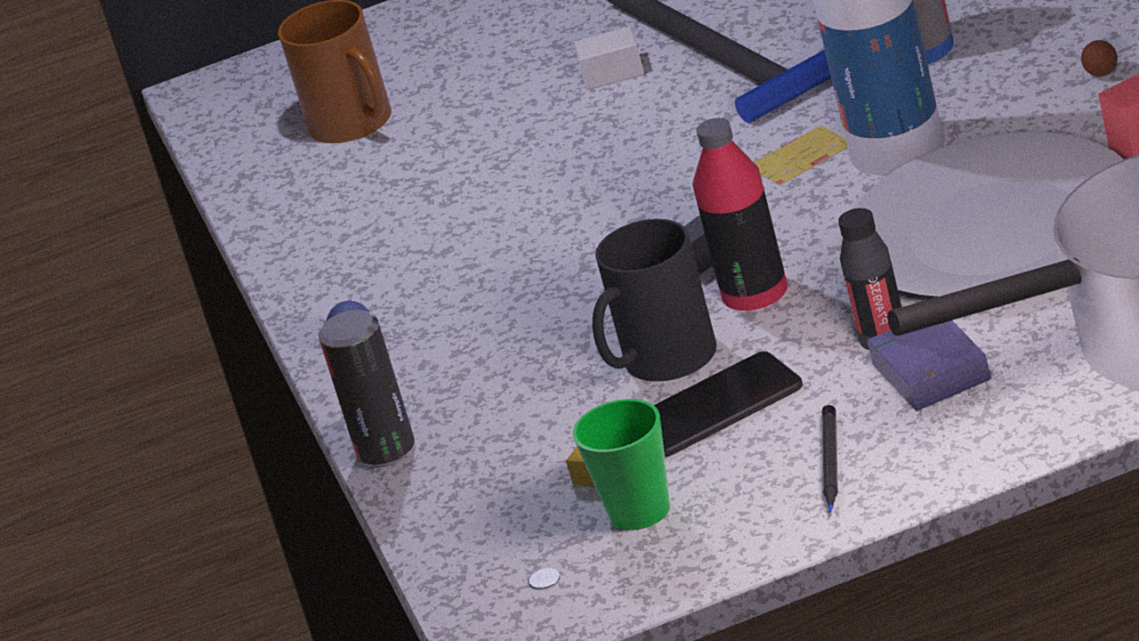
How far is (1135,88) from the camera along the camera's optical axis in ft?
13.03

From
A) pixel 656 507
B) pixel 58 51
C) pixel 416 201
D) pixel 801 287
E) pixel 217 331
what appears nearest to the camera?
pixel 656 507

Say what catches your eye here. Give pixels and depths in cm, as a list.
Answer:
- coin (545, 579): 366.1 cm
- box (929, 363): 374.5 cm

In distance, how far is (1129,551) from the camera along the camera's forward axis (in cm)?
497.7

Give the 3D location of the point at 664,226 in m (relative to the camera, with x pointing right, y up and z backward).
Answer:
(0.082, 0.081, -3.868)

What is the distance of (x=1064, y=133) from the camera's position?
13.292ft

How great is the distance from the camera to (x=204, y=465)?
18.266 feet

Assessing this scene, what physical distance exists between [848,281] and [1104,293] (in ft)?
0.83

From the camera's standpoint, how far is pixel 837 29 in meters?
3.99

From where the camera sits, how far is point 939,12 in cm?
419.6

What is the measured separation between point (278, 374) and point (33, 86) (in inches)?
74.11

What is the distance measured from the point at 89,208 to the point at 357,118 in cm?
189.7

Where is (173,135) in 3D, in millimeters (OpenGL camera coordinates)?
(-394, 184, -4441)

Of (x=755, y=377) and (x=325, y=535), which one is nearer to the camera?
(x=755, y=377)

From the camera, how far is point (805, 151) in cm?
413.0

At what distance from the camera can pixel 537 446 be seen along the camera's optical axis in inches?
150.77

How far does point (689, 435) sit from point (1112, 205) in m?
0.41

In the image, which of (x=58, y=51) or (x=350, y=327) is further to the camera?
(x=58, y=51)
